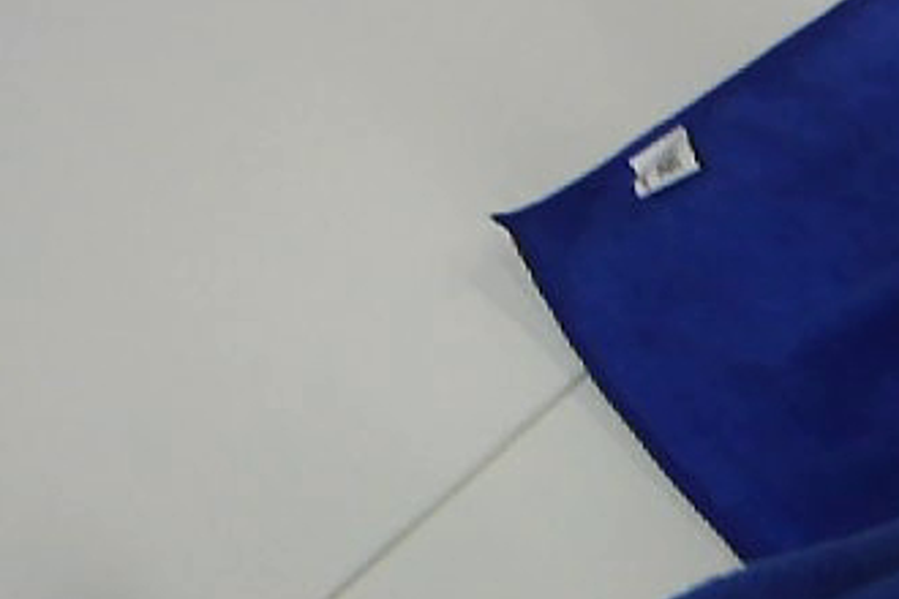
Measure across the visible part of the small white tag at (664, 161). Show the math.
True span ≈ 2.7 cm
Edges: (633, 179), (693, 146)
Apparent span = √((693 - 633)² + (179 - 146)²) = 68 px
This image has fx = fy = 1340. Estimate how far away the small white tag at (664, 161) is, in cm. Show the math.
Depth = focal length · true span / apparent span = 1340 · 2.7 / 68 = 53.2 cm
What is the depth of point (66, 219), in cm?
62.9
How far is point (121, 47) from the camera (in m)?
0.651
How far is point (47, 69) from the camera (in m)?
0.663
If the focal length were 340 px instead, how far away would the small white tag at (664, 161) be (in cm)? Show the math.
Depth = focal length · true span / apparent span = 340 · 2.7 / 68 = 13.5 cm
